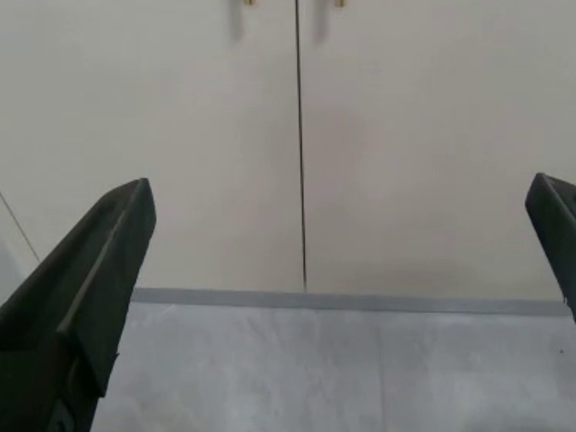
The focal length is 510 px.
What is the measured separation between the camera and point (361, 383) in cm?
79.7

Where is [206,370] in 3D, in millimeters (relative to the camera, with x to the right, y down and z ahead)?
(-132, 252, 827)

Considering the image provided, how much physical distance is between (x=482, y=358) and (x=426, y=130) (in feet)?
1.469

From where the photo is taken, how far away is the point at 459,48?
0.488 m

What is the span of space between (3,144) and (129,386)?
0.419 metres

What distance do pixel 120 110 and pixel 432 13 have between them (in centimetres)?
34.7

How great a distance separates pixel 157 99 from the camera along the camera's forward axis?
0.554 metres

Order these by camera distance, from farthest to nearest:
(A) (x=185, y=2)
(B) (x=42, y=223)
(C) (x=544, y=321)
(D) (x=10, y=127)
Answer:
1. (C) (x=544, y=321)
2. (B) (x=42, y=223)
3. (D) (x=10, y=127)
4. (A) (x=185, y=2)

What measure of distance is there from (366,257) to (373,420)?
0.828 feet

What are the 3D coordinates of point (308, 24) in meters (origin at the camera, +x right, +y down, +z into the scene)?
(0.020, -0.184, 0.481)

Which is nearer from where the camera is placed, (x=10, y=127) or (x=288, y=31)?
(x=288, y=31)

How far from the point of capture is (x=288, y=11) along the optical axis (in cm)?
47.4

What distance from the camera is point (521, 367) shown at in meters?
0.795

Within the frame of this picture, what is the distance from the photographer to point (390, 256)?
71.0 centimetres

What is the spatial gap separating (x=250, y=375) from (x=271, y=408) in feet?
0.219

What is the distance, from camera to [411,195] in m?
0.626

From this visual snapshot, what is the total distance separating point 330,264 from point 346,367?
19.9 centimetres

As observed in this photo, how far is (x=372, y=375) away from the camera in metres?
0.806

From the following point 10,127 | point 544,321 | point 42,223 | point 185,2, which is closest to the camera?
point 185,2

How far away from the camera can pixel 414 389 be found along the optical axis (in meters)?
0.785

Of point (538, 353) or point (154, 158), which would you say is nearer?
point (154, 158)

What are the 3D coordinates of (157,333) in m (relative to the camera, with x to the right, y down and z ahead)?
(-0.226, 0.203, 0.880)

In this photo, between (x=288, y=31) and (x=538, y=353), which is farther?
(x=538, y=353)
